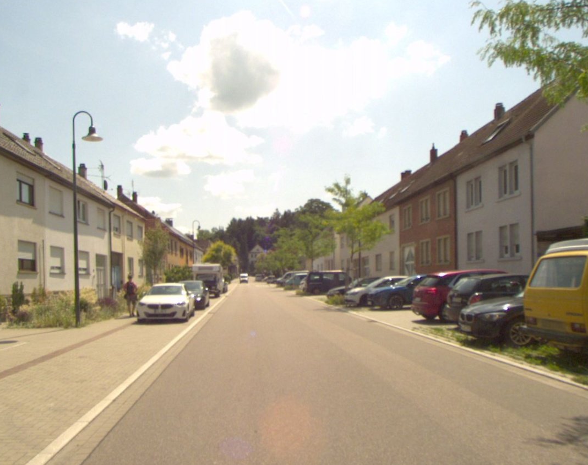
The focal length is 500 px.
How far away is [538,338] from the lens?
343 inches

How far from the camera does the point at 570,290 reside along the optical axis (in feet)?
29.4

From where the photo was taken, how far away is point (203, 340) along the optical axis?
13.2m

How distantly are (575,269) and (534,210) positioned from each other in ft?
49.4

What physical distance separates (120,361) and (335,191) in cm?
1983

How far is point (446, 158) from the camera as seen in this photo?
39070mm

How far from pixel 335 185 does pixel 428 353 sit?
748 inches

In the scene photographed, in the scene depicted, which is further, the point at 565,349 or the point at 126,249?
the point at 126,249

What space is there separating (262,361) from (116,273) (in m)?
28.2

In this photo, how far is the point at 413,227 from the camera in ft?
125

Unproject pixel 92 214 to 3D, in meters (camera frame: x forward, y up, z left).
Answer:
(29.84, 1.01, 12.23)

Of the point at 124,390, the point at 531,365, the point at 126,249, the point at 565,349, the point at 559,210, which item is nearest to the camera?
the point at 124,390

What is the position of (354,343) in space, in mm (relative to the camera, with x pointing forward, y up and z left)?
(12027, -2709, -1427)

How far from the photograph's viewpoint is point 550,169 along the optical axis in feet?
73.6

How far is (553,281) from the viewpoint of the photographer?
890 cm

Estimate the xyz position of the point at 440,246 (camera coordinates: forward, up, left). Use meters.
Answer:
(33.09, -1.03, -9.31)

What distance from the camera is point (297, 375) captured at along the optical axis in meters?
8.17

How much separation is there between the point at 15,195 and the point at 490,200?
2232 centimetres

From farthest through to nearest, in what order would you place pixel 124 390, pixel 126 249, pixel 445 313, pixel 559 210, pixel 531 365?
pixel 126 249 → pixel 559 210 → pixel 445 313 → pixel 531 365 → pixel 124 390

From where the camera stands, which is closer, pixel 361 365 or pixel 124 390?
pixel 124 390

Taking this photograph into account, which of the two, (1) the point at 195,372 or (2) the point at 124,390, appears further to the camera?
(1) the point at 195,372

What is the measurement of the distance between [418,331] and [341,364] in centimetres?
589

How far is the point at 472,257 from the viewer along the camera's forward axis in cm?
2872
